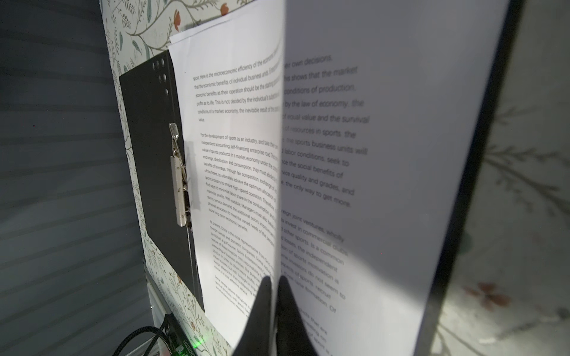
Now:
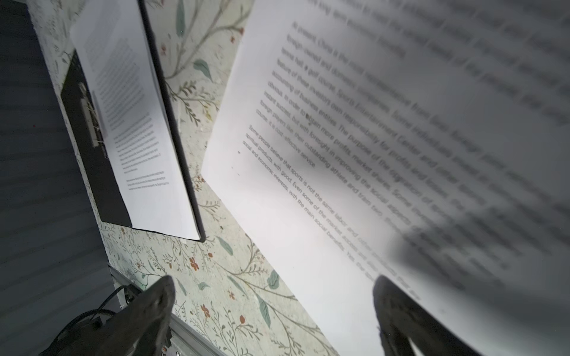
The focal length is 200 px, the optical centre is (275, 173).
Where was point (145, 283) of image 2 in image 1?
[196, 344]
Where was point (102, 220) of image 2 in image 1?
[150, 237]
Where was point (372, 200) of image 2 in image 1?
out of view
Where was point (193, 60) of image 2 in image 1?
out of view
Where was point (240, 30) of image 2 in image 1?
out of view
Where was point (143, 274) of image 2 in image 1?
[198, 340]
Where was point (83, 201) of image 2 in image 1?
[126, 195]
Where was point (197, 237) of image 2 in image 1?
out of view
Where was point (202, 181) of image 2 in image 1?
out of view
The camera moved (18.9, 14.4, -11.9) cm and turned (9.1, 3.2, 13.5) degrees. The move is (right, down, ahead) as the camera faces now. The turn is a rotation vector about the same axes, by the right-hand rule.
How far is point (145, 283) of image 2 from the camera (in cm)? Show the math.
In image 1: (196, 344)
Lens distortion: small, but non-square pixels can throw off triangulation
Depth by eye ≈ 41.0 cm
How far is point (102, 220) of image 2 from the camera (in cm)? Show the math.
In image 1: (150, 237)
Lens distortion: small
Corrected for the turn = (150, 237) rotated by (-9.1, -3.2, -13.5) degrees = (148, 310)
Disparity in y = 310 − 220 = 90 px
Pixels from centre = 310 − 173 = 137 px
Depth = (focal length × move down − pixels from centre × move ahead) / disparity = (200 × 14.4 − 137 × (-11.9)) / 90 = (2880 − (-1630.3)) / 90 = 4510.3 / 90 = 50.1 cm
